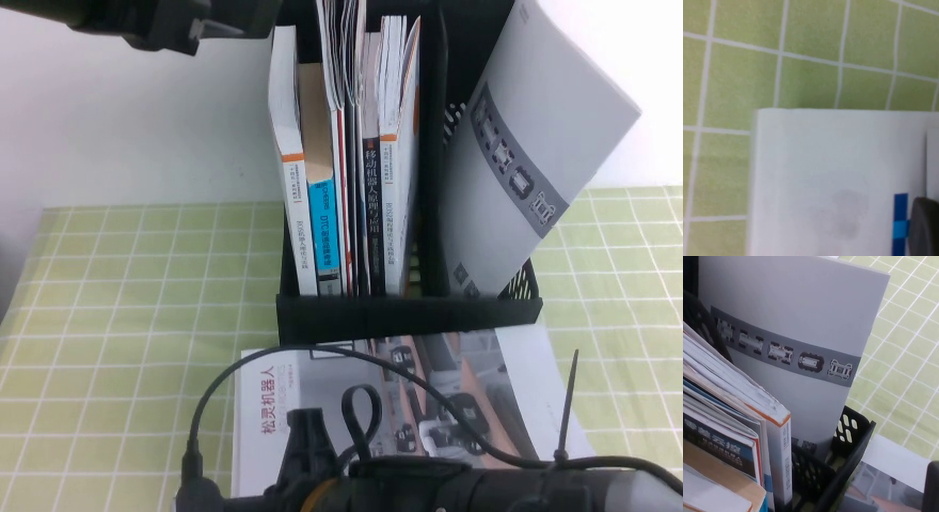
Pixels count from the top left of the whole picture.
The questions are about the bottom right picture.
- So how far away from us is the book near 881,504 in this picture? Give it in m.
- 0.481 m
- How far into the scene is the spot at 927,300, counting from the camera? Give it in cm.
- 81.1 cm
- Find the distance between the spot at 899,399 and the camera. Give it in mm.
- 664 mm
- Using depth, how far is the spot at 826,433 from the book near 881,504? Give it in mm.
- 110 mm
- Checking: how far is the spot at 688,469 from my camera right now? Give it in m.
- 0.262 m
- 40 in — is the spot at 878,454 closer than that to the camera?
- yes
